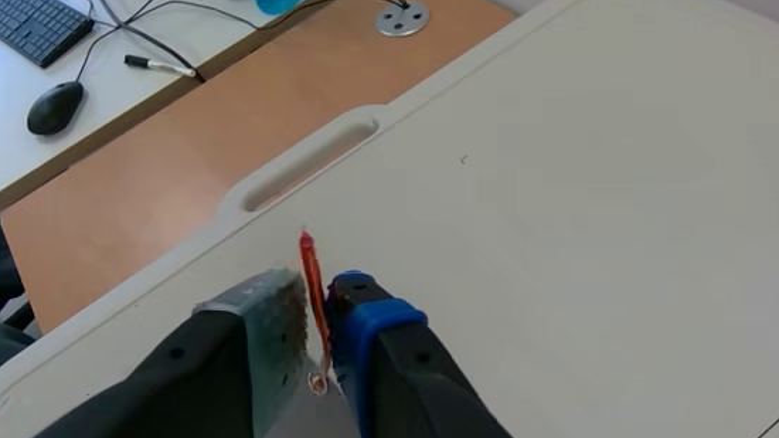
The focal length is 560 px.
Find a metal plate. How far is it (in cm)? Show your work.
Location: (394, 20)
Edge pixels: (375, 26), (428, 13)
Size in the image = √((428 - 375)² + (26 - 13)²) = 55 px
Real size ≈ 7.3 cm
Depth = focal length × real size / size in the image = 560 × 7.3 / 55 = 74.3 cm
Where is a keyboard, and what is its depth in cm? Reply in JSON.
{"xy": [26, 19], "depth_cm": 92.9}
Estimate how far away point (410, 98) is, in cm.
36.4
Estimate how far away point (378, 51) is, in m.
0.73
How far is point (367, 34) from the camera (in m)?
0.76
